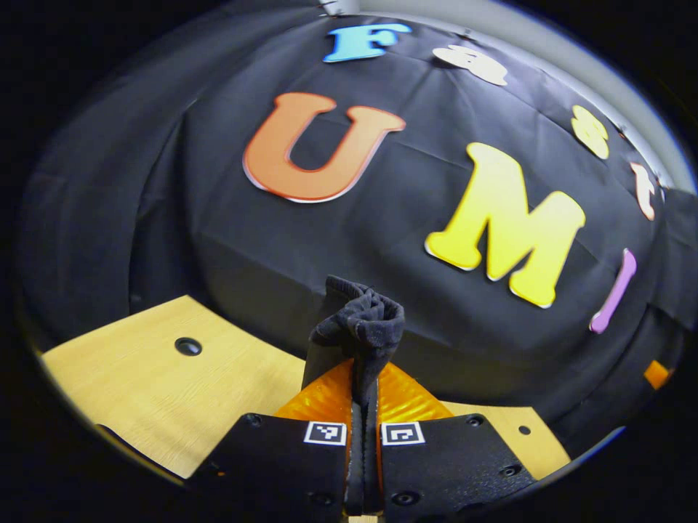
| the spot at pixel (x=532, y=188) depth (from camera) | 14 inches. |
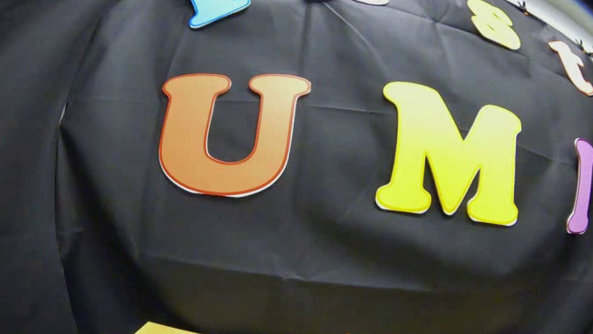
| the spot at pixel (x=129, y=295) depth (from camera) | 20 inches. |
